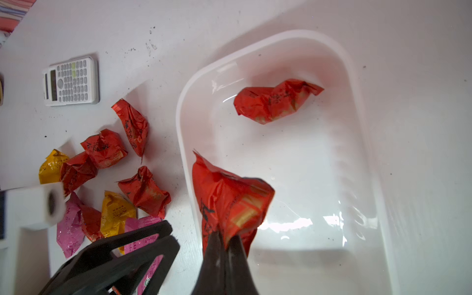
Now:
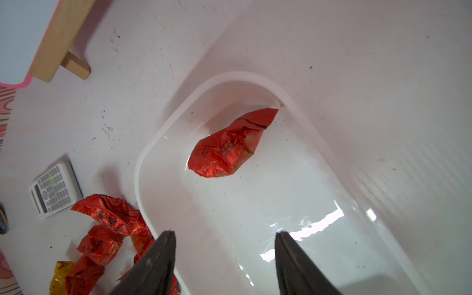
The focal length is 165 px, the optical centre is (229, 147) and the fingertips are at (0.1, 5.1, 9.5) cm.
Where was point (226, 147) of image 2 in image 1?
[278, 95]
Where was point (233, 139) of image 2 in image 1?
[287, 91]
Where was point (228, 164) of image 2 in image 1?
[270, 112]
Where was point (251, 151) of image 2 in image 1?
[295, 108]
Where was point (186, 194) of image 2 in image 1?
[207, 132]
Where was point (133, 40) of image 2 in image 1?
out of view
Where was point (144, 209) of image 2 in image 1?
[180, 129]
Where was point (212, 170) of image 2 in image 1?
[254, 111]
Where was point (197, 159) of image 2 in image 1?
[246, 97]
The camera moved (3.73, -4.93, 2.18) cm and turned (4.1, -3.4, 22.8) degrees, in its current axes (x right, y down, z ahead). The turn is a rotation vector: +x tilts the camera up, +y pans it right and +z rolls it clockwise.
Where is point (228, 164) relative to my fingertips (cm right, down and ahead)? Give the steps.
In image 1: (270, 112)
Lens distortion: small
With the camera's turn undone = (270, 112) rotated by (-4.1, 3.4, -22.8) degrees = (265, 109)
Shift in y = 109 − 164 = -55 px
Pixels from centre = 109 − 147 = -38 px
Depth = (focal length × move down − pixels from centre × move ahead) / shift = (165 × (-4.93) − (-38) × 2.18) / (-55) = (-813.45 − (-82.84)) / (-55) = -730.61 / (-55) = 13.3 cm
Right of the camera = (x − centre x) × depth / focal length = (228 − 229) × 13.3 / 165 = -0.1 cm
Down from the camera = (y − centre y) × depth / focal length = (164 − 147) × 13.3 / 165 = 1.4 cm
From the fingertips = (right, down, depth) − fingertips = (-0.1, 1.4, 13.3) − (0.1, 5.1, 9.5) = (-0.2, -3.7, 3.8) cm
Would the fingertips close on that exact spot? no
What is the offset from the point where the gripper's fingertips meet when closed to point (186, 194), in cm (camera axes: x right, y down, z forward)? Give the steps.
In image 1: (207, 132)
Lens distortion: small, but non-square pixels can throw off triangulation
Depth by eye ≈ 21.7 cm
Right of the camera ≈ -5.7 cm
Down from the camera ≈ 5.8 cm
From the fingertips = (right, down, depth) − fingertips = (-5.7, 5.8, 21.7) − (0.1, 5.1, 9.5) = (-5.8, 0.7, 12.2) cm
Would the fingertips close on that exact spot? no
